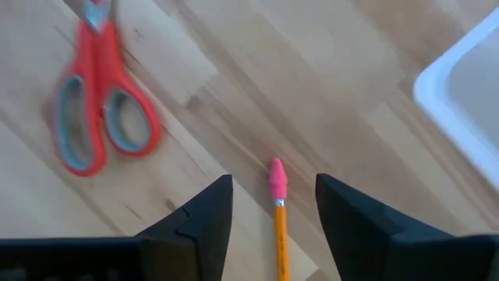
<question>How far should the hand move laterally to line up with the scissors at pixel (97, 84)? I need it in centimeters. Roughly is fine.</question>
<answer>12 centimeters to the left, more or less.</answer>
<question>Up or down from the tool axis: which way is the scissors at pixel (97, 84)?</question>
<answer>Go up.</answer>
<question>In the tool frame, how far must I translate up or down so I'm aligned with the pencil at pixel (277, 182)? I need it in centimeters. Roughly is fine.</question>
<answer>Move 3 centimeters down.</answer>
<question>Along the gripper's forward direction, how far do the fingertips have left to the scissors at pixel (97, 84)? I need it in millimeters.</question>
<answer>75 millimeters.</answer>
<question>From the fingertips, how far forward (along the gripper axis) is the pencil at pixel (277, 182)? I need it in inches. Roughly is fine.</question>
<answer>Roughly 2 inches.</answer>
